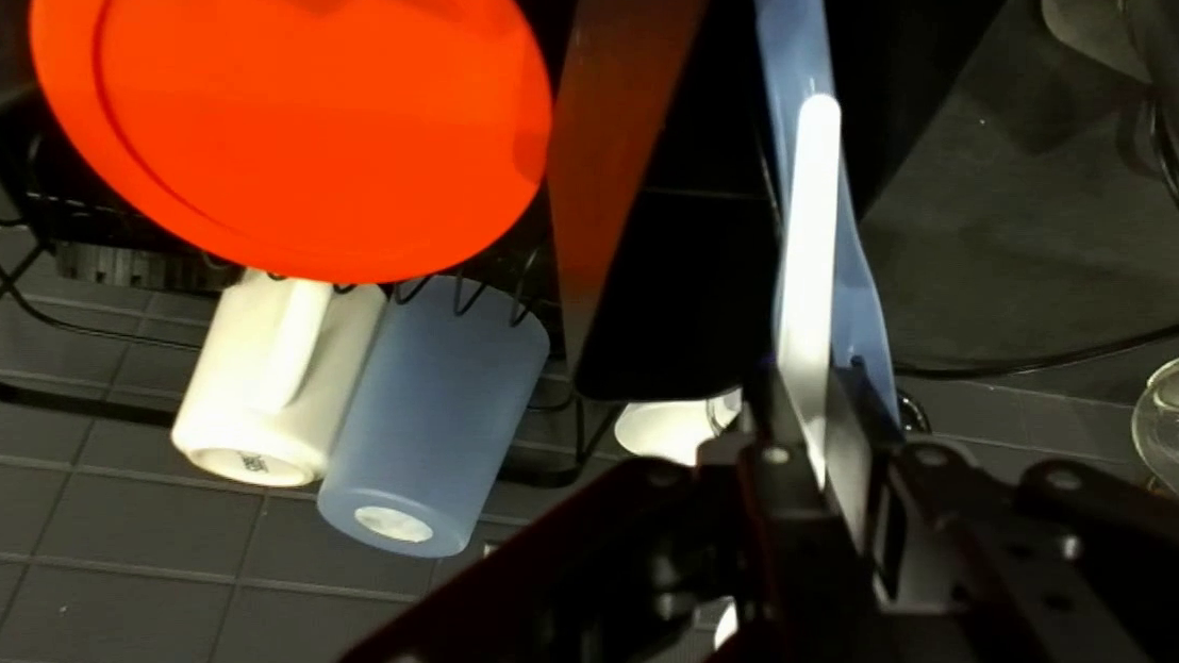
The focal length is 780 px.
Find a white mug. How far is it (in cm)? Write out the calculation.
Location: (270, 381)
Endpoints: (202, 347), (349, 399)
Apparent span = √((349 − 202)² + (399 − 347)²) = 156 px
Real span ≈ 6.9 cm
Distance from the camera = focal length × real span ÷ apparent span = 780 × 6.9 ÷ 156 = 34.5 cm
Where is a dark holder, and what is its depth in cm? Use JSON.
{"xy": [669, 307], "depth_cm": 22.3}
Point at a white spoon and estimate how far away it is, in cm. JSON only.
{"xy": [811, 231], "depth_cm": 14.5}
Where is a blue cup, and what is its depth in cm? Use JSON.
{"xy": [433, 413], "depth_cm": 35.9}
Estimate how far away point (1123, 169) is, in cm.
37.8
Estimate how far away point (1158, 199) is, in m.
0.40
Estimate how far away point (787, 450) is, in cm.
12.7
